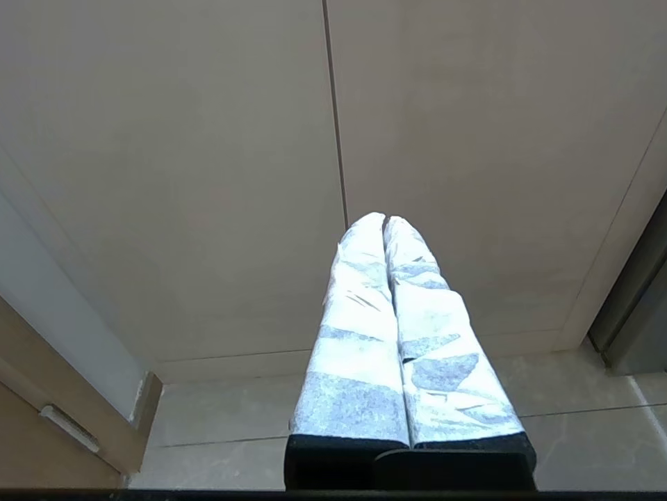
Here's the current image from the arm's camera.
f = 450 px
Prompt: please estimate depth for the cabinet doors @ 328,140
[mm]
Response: 598 mm

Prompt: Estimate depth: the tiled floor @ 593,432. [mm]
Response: 876 mm

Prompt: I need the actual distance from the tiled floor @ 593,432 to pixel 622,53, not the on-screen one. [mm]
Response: 711 mm

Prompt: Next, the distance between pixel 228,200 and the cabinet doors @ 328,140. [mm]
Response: 172 mm

